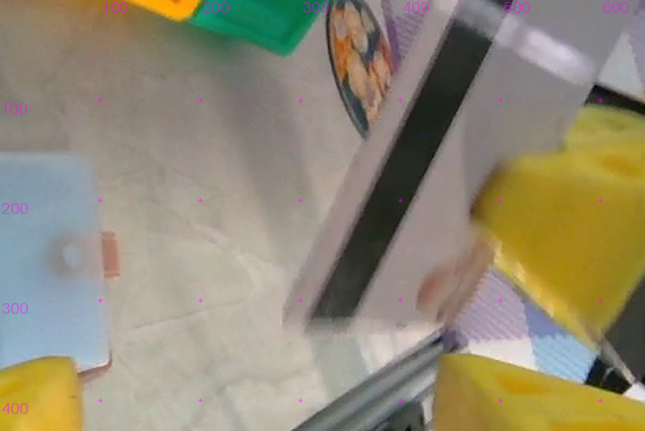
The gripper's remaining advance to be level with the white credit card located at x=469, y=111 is 1.6 inches.
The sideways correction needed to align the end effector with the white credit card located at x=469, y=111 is 1.6 inches to the right.
